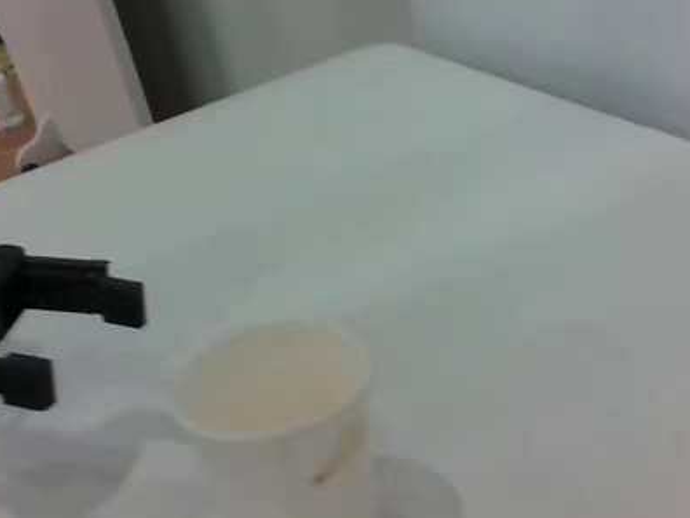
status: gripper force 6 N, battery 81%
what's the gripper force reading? 6 N
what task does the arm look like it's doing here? probably reaching for a cup
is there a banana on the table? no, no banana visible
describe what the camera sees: A blurry pale cup stands on a white tabletop, with black gripper fingers at the left edge and a pale wall behind.
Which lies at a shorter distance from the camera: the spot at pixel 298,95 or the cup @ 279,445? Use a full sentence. For the spot at pixel 298,95 versus the cup @ 279,445, closer to the camera is the cup @ 279,445.
